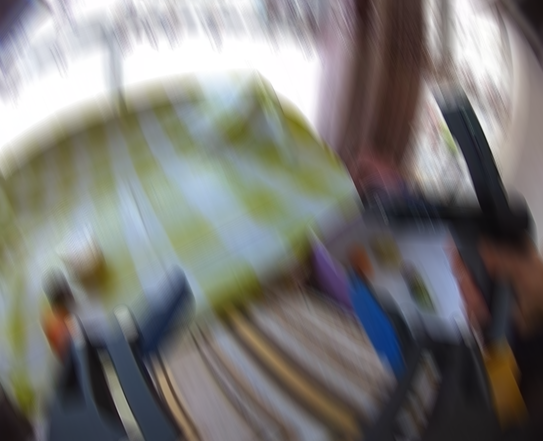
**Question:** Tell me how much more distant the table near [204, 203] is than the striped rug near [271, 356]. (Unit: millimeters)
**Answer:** 165 mm

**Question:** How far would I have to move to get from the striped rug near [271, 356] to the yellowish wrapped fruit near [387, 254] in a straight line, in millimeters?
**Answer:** 321 mm

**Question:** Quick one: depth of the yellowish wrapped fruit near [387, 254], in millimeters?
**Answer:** 363 mm

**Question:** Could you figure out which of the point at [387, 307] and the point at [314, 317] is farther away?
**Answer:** The point at [314, 317]

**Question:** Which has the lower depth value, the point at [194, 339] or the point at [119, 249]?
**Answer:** The point at [194, 339]

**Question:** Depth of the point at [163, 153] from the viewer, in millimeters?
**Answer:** 455 mm

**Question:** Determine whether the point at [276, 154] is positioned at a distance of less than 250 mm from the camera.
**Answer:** No

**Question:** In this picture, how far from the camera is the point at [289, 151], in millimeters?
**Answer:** 420 mm

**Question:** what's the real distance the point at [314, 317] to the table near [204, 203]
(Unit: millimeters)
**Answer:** 223 mm

